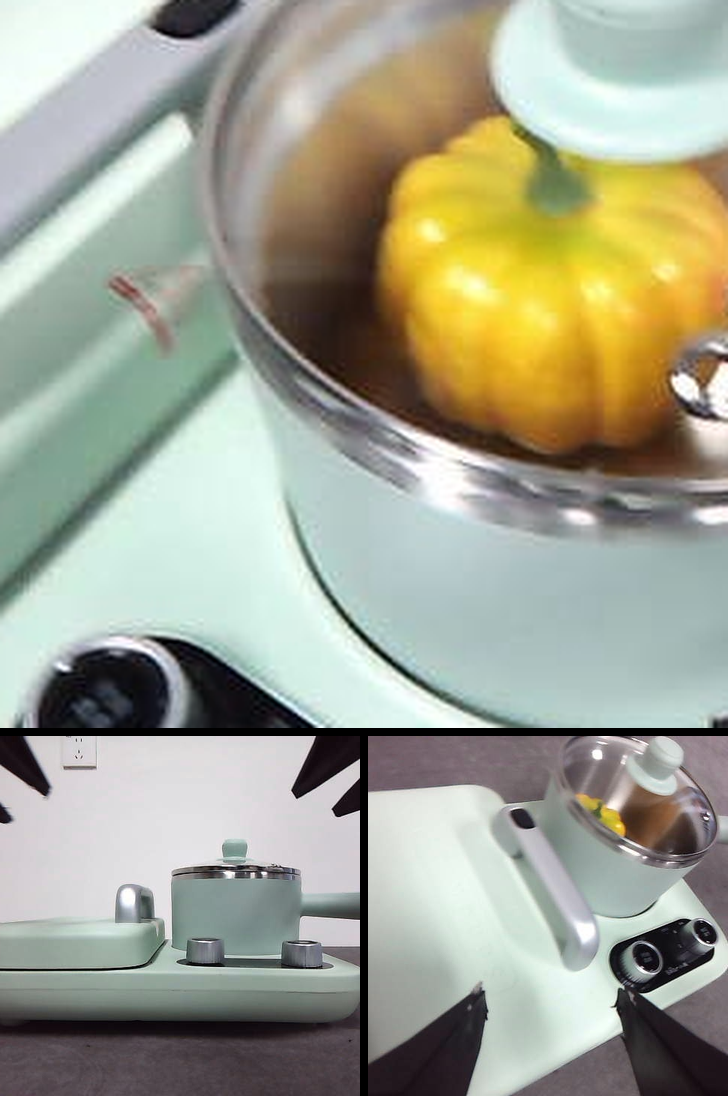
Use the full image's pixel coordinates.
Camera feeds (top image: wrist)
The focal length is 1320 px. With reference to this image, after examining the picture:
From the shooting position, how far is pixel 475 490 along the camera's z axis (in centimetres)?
20.5

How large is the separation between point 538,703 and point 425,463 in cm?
7.3

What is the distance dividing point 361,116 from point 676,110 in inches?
3.59

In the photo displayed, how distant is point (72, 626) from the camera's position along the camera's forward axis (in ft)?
0.96

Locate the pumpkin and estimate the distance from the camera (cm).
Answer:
[561, 296], 27.4 cm

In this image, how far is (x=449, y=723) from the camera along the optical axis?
269mm

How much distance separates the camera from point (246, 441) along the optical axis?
31.8cm

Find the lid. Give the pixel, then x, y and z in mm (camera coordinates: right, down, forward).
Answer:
(644, 13), at (43, -53, 206)

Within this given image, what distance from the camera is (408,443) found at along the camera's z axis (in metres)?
0.21

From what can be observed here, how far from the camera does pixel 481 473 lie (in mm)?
203

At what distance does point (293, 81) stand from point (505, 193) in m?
0.05

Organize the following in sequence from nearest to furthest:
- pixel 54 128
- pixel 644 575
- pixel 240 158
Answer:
pixel 644 575
pixel 240 158
pixel 54 128

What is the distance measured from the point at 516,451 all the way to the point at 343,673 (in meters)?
0.06

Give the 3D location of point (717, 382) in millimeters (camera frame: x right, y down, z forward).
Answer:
(53, 3, 199)

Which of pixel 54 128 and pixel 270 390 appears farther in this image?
pixel 54 128

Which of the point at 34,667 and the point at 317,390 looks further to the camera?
the point at 34,667

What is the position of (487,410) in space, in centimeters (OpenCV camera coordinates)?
(2.7, 1.0, 28.8)

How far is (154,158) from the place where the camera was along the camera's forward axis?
1.053 ft

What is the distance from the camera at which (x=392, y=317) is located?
0.975ft
